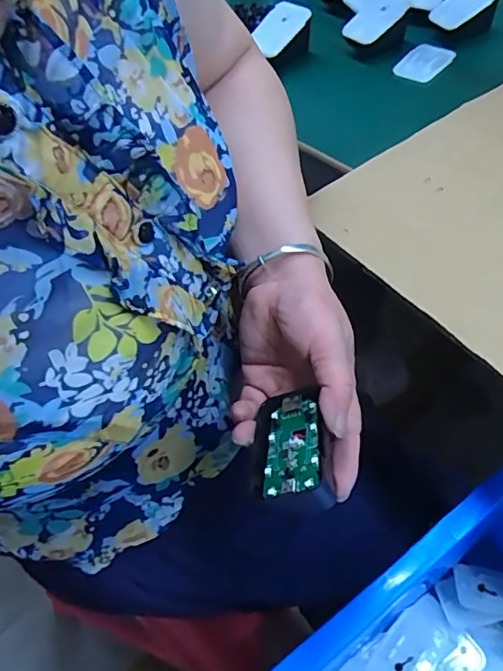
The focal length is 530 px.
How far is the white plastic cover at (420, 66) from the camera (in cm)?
55.5
